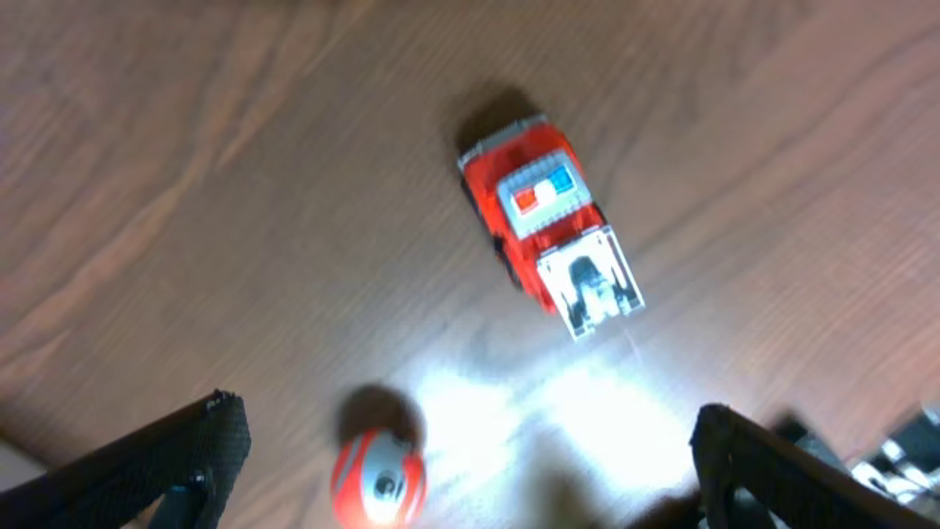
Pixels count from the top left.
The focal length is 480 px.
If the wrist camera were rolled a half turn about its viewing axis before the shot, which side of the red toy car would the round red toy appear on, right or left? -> right
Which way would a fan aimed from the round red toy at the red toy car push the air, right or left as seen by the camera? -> right
